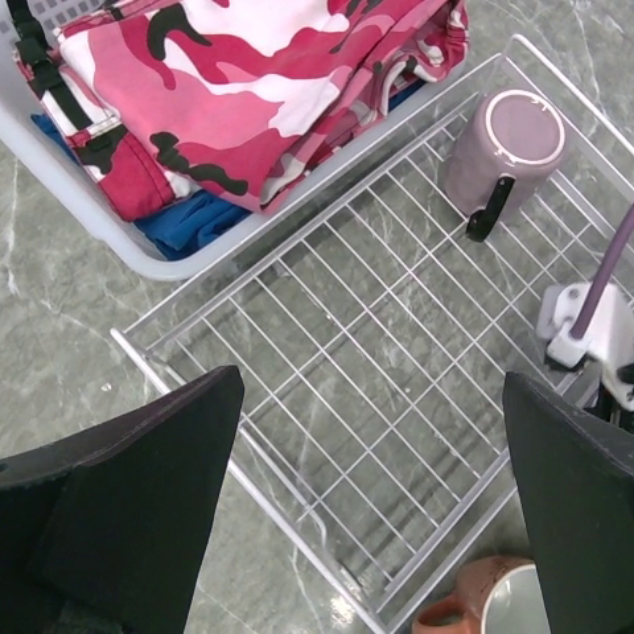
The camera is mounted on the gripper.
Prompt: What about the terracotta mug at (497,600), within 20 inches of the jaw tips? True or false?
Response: True

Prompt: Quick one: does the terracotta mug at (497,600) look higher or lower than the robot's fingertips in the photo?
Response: Lower

